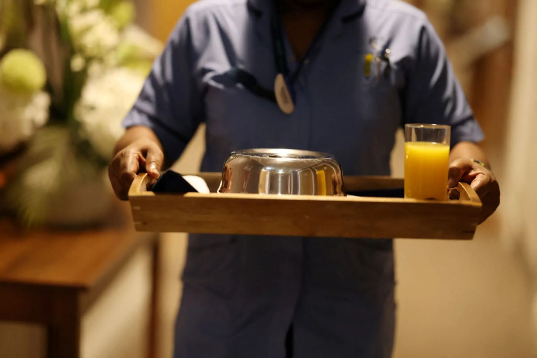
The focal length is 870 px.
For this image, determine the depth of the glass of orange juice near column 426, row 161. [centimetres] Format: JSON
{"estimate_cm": 138.7}
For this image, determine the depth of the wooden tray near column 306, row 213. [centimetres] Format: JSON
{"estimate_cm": 134.8}
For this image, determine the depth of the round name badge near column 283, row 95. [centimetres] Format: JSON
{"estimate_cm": 162.7}
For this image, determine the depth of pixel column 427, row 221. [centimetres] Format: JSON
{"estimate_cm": 135.7}
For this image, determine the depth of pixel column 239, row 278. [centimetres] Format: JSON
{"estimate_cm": 164.8}
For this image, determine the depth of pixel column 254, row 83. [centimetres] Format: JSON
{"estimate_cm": 164.7}
